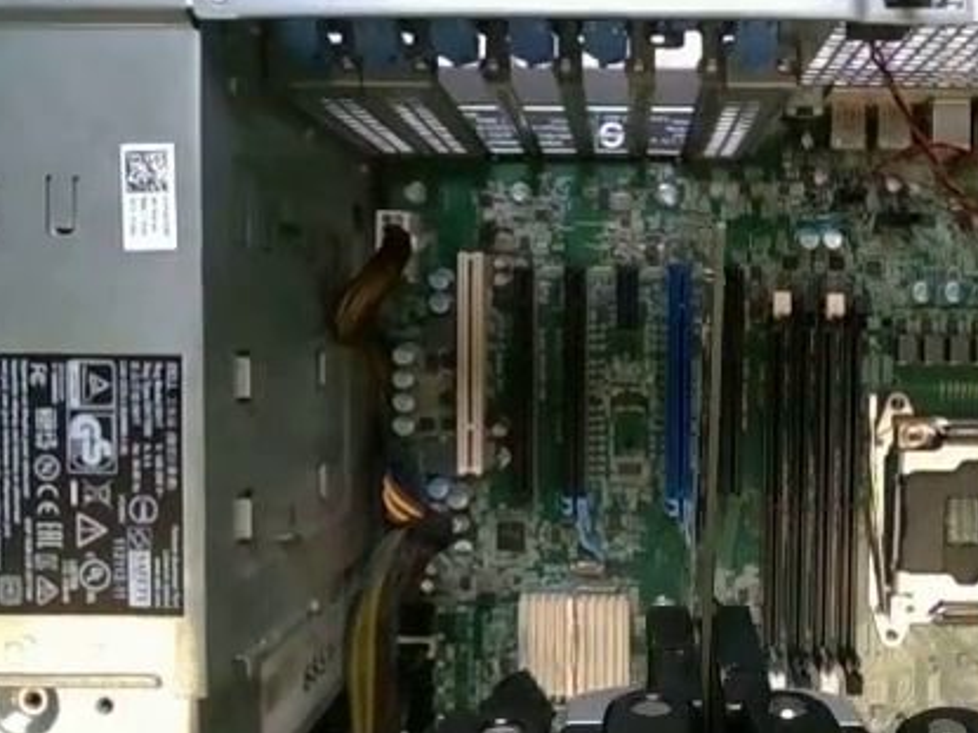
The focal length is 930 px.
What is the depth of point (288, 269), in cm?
28.2
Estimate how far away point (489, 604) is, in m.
0.373
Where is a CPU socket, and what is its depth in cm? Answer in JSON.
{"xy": [965, 500], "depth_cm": 37.0}
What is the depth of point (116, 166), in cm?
22.1
